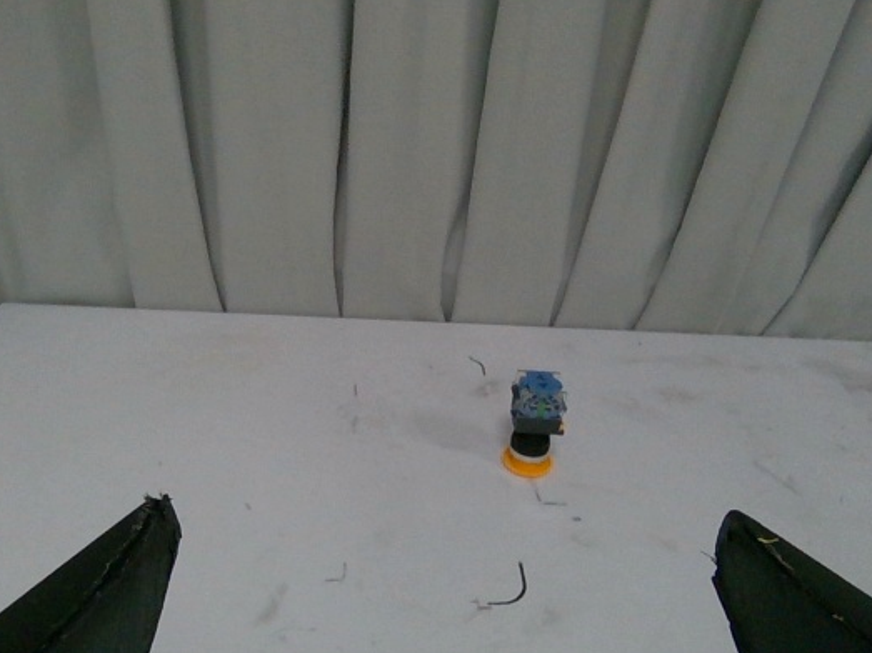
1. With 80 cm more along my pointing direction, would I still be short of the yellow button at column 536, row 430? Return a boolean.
False
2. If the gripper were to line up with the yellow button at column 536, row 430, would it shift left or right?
Right
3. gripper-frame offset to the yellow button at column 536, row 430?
Right by 10.8 cm, then down by 21.6 cm, then forward by 32.0 cm
